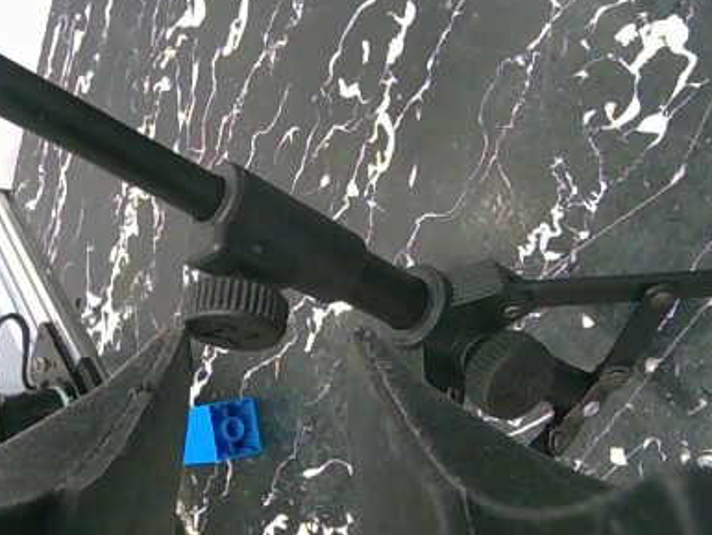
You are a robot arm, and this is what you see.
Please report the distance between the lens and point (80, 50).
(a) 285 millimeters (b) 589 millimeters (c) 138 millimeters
(b) 589 millimeters
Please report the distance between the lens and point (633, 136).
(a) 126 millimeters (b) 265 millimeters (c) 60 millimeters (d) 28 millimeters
(b) 265 millimeters
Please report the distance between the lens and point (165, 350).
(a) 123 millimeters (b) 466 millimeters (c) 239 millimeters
(a) 123 millimeters
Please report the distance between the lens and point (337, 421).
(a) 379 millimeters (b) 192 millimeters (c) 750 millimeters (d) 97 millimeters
(a) 379 millimeters
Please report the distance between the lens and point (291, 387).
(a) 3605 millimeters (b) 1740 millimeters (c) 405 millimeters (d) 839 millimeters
(c) 405 millimeters
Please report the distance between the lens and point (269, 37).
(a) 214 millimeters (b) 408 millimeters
(b) 408 millimeters
